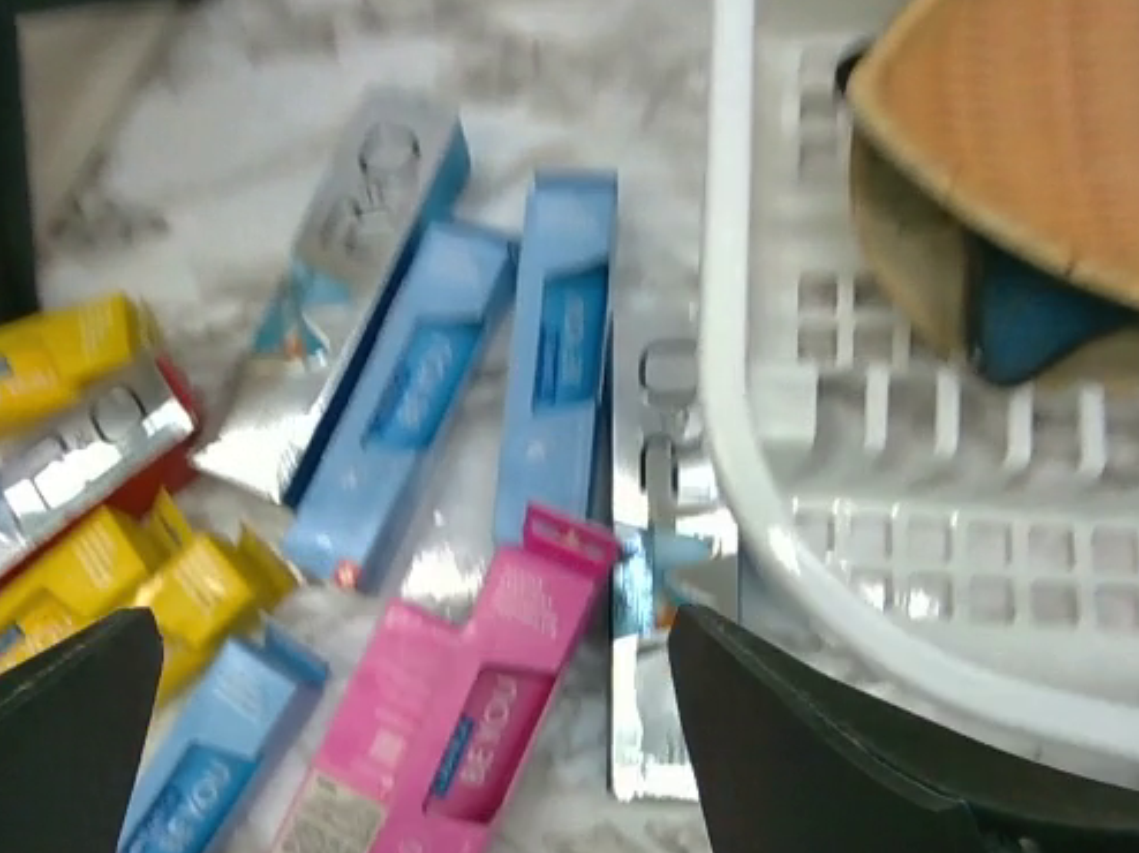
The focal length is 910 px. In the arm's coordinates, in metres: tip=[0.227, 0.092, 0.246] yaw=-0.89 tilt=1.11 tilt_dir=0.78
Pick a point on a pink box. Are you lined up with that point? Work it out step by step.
Pink box: pixel (499, 678)
Where the gripper would land if lowered vertically: (538, 680)
Gap right in the image ~ -0.014 m
Gap up in the image ~ 0.001 m
Image right, in the arm's axes = (cos(yaw), sin(yaw)) = (cos(-0.89), sin(-0.89)) = (0.629, -0.777)
Image up, in the arm's axes = (-sin(yaw), cos(yaw)) = (0.777, 0.629)
Move = gap right * image right + gap up * image up = -0.014 * (0.629, -0.777) + 0.001 * (0.777, 0.629) = (-0.008, 0.012) m
New position = tip + move = (0.227, 0.092) + (-0.008, 0.012) = (0.219, 0.104) m
Distance to move = sqrt((-0.008)**2 + 0.012**2) = 0.014 m
Lined up (within 0.02 m)? 0.014 < 0.02, so yes
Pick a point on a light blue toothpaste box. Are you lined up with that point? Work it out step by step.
Light blue toothpaste box: pixel (259, 690)
Where the gripper would land if lowered vertically: (538, 680)
Gap right in the image ~ -0.114 m
Gap up in the image ~ -0.001 m
Image right, in the arm's axes = (cos(yaw), sin(yaw)) = (cos(-0.89), sin(-0.89)) = (0.629, -0.777)
Image up, in the arm's axes = (-sin(yaw), cos(yaw)) = (0.777, 0.629)
Move = gap right * image right + gap up * image up = -0.114 * (0.629, -0.777) + (-0.001) * (0.777, 0.629) = (-0.072, 0.088) m
New position = tip + move = (0.227, 0.092) + (-0.072, 0.088) = (0.155, 0.180) m
Distance to move = sqrt((-0.072)**2 + 0.088**2) = 0.114 m
Lined up (within 0.02 m)? 0.114 >= 0.02, so no
